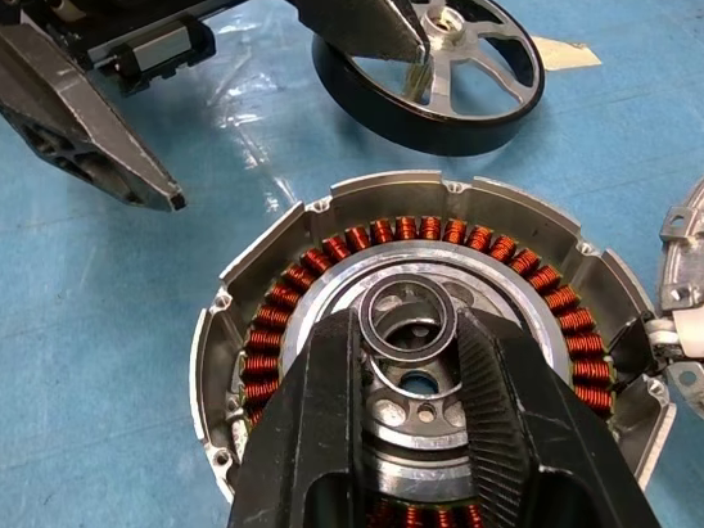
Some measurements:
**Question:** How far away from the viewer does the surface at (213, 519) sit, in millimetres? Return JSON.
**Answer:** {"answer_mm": 122}

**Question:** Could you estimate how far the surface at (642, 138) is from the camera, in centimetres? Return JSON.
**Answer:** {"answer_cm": 19.9}

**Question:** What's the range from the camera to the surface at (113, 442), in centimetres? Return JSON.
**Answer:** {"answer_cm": 13.3}

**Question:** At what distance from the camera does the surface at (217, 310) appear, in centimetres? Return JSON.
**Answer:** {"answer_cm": 11.1}

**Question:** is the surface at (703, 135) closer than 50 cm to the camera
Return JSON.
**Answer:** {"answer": true}

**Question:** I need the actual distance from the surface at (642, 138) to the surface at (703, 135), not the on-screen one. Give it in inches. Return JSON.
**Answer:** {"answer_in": 0.9}

